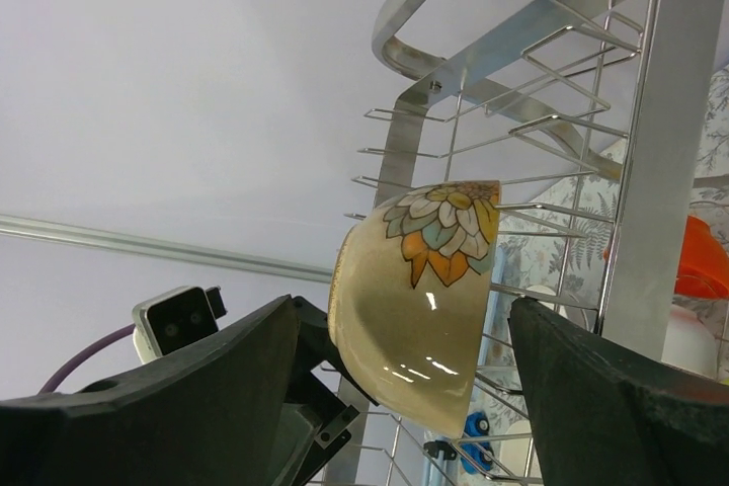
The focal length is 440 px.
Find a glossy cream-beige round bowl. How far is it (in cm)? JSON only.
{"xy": [411, 277], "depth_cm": 14.6}
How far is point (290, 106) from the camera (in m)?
0.564
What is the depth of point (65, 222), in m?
0.834
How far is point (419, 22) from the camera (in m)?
0.455
